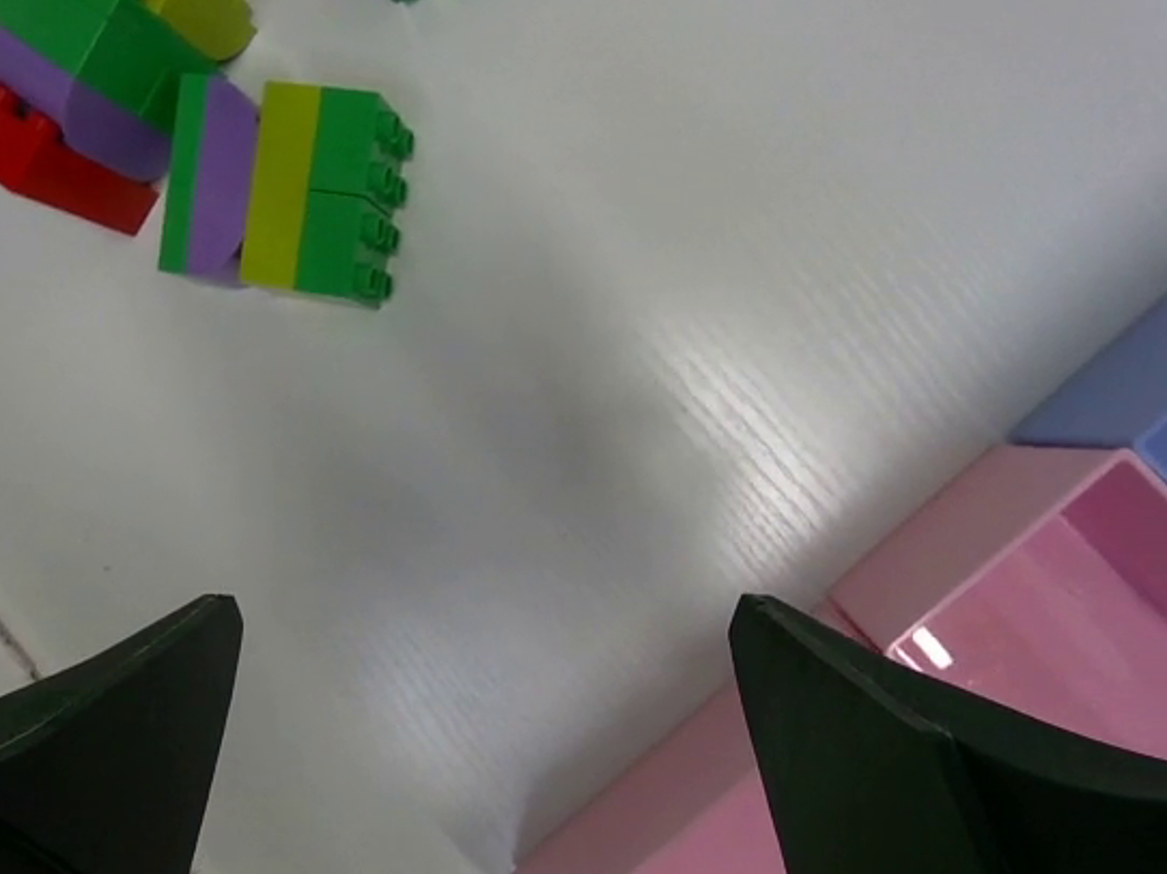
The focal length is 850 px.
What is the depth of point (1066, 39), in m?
0.254
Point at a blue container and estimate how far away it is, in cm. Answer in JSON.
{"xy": [1109, 384], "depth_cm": 23.3}
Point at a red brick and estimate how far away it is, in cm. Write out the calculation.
Location: (41, 151)
Opposite edges: (22, 197), (61, 138)
Span in the image = sqrt((61 - 22)^2 + (197 - 138)^2) = 71 px
Physical span ≈ 2.1 cm
Distance from the camera = focal length * physical span / span in the image = 850 * 2.1 / 71 = 25.1 cm
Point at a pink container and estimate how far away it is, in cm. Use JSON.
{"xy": [700, 793], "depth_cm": 22.7}
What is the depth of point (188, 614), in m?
0.131
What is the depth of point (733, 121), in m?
0.272
